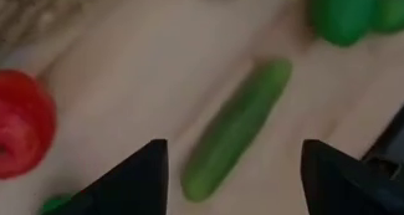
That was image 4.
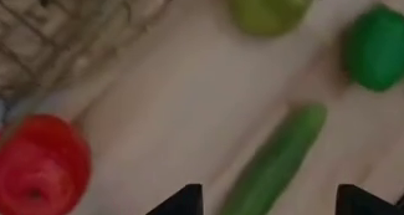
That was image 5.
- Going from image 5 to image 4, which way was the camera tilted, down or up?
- down
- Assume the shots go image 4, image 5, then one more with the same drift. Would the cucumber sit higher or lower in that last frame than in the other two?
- lower
